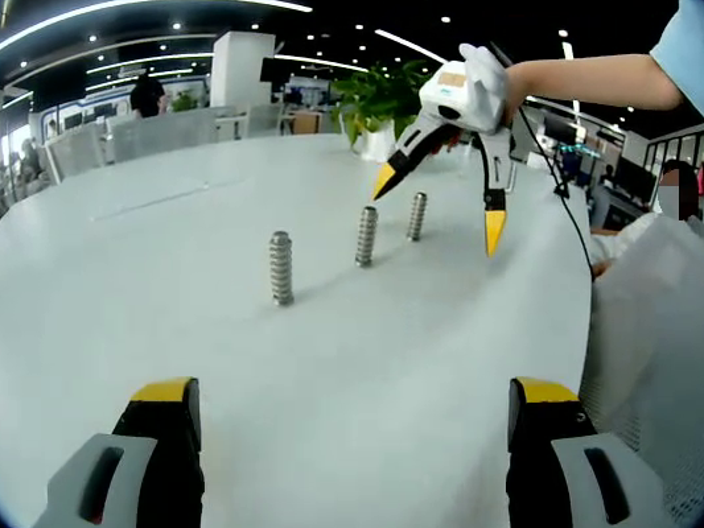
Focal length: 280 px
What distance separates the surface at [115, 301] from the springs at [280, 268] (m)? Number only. 0.168
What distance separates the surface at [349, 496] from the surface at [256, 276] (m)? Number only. 0.195
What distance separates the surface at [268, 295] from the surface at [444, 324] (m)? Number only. 0.145
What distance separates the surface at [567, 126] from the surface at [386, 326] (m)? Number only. 5.735
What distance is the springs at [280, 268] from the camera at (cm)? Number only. 19.5
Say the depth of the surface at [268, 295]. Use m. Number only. 0.224
